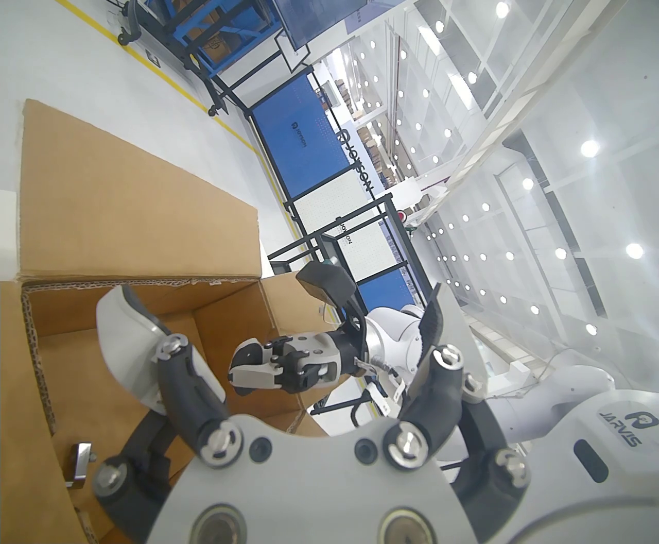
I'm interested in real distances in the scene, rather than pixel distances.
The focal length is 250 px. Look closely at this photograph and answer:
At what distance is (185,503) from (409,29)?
593.2 cm

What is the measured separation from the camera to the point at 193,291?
1.059 ft

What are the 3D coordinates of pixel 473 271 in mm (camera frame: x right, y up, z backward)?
(3891, 118, -5936)

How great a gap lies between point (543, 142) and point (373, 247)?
3.524 m

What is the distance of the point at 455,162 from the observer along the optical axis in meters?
4.952

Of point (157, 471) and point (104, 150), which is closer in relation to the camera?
point (157, 471)

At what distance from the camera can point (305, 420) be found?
1.222 ft

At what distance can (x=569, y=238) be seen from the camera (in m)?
3.893

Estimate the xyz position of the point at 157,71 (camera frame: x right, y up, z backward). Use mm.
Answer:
(-1230, 1603, -1799)

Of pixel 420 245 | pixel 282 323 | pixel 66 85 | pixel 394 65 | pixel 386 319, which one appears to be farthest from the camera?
pixel 420 245

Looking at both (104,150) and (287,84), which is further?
(287,84)

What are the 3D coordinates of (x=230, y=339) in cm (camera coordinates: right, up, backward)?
(-14.9, -11.1, -43.3)

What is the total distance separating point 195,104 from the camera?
2.170m

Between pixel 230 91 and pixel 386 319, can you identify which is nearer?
pixel 386 319

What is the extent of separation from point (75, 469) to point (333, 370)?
283 millimetres

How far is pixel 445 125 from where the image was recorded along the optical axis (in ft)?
16.084

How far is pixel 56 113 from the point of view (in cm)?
15.2

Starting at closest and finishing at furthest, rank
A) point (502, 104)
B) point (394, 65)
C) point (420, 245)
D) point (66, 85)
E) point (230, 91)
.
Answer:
point (66, 85) → point (230, 91) → point (502, 104) → point (394, 65) → point (420, 245)

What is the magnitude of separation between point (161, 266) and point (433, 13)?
219.49 inches

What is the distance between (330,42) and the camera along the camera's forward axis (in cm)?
279.1

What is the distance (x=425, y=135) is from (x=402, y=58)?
4.989ft

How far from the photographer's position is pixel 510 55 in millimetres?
3228

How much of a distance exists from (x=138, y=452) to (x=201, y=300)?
0.352m
